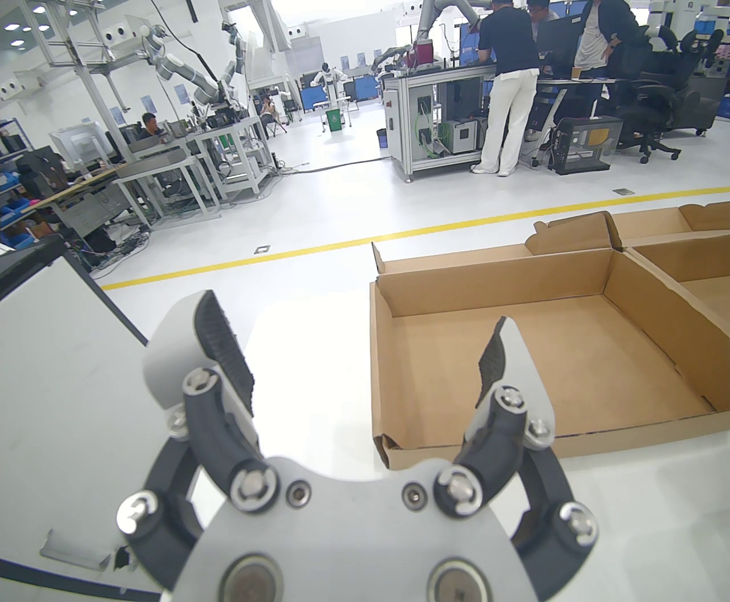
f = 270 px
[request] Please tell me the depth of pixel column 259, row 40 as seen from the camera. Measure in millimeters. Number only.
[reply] 4301
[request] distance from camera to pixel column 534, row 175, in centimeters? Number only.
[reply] 252.0
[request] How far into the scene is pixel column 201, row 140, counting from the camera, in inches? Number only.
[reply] 121.5
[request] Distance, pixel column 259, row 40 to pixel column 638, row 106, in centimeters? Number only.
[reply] 541.7
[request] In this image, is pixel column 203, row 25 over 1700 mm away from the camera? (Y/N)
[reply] Y
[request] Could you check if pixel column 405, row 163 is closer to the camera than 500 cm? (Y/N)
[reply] Y
